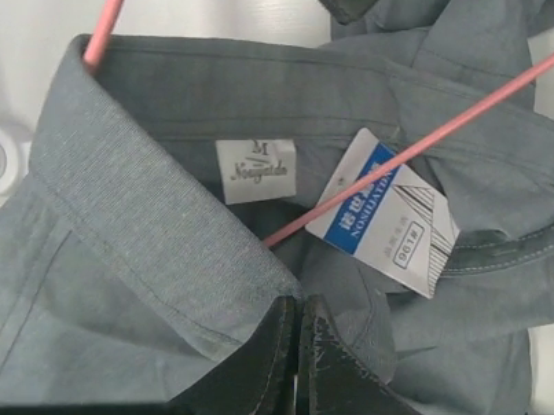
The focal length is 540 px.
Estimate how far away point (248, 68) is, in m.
0.206
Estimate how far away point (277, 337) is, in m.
0.109
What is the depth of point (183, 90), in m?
0.187
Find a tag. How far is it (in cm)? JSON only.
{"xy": [259, 168], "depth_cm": 22.0}
